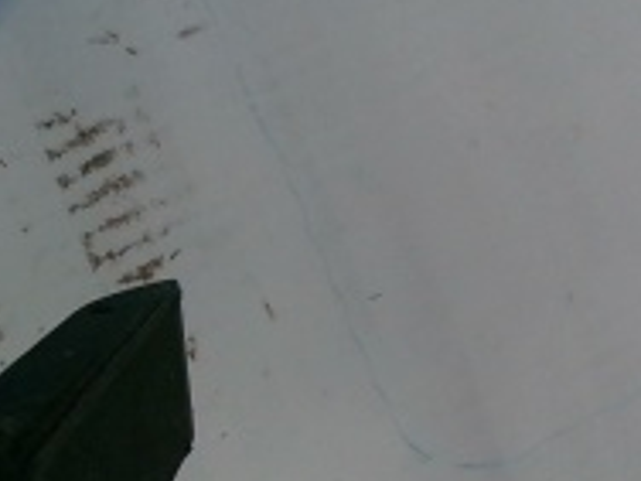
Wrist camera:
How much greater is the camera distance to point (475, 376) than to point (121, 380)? 19.1 centimeters
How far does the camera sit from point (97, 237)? 28.4 centimeters
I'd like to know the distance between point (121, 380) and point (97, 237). 21.3 centimeters
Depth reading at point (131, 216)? 28.5 centimeters
